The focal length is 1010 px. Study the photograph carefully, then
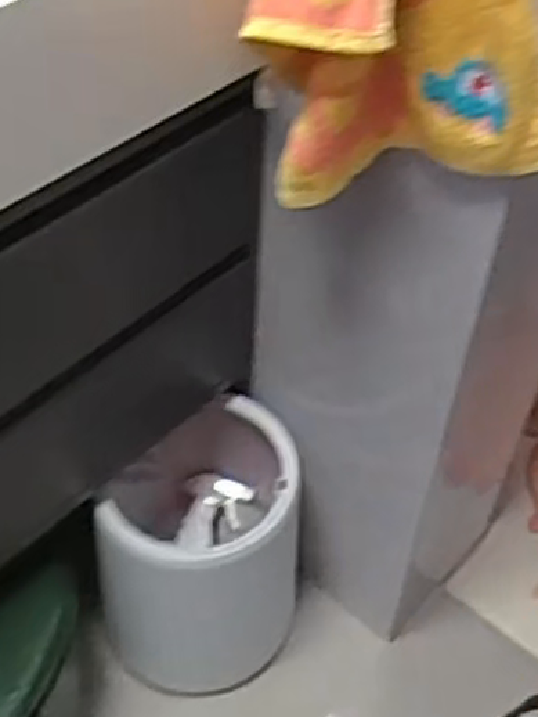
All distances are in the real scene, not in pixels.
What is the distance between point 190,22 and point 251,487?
712 mm

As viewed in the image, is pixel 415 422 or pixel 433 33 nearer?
pixel 433 33

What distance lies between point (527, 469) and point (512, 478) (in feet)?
0.122

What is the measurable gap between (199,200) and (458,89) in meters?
0.269

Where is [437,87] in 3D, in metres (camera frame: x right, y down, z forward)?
(0.118, -0.189, 0.699)

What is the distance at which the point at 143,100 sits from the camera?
73.3cm

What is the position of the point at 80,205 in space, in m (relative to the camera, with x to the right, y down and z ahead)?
(-0.146, -0.119, 0.788)

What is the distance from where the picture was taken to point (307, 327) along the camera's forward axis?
1.045 m

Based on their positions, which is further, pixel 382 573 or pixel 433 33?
pixel 382 573

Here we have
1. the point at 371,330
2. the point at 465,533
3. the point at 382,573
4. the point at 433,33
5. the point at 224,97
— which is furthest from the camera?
the point at 465,533

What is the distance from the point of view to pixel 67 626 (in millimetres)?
1001

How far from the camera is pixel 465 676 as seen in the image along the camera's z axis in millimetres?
1283

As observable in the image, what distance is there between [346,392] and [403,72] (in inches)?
18.01

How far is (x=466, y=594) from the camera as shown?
4.334 ft

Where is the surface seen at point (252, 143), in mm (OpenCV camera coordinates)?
(-14, -183, 853)

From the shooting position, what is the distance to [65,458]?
1.076m

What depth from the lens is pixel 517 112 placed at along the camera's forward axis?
2.230ft

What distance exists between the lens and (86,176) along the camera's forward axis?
2.487 ft

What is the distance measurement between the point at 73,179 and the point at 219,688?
0.717 m

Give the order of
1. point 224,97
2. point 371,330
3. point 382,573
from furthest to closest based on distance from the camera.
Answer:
point 382,573, point 371,330, point 224,97

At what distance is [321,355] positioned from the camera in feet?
3.514

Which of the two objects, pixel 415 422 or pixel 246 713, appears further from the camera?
pixel 246 713

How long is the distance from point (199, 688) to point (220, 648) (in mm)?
51
